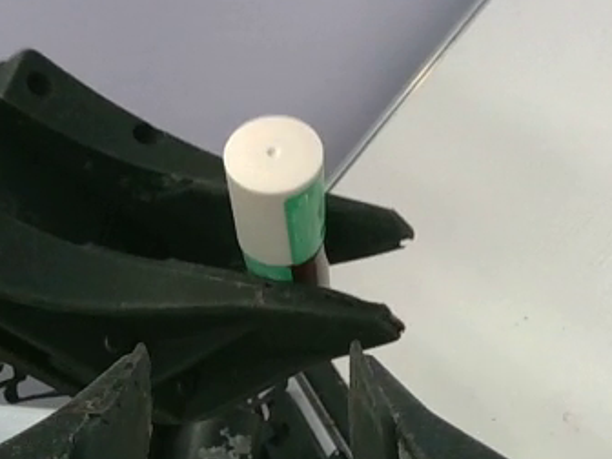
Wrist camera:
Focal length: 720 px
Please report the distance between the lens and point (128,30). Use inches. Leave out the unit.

23.7

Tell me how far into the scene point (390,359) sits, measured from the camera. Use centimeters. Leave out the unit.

54.7

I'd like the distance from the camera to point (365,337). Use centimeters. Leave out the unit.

19.2

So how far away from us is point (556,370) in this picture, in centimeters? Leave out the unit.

44.8

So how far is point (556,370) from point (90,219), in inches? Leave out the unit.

13.3

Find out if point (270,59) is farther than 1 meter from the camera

nope

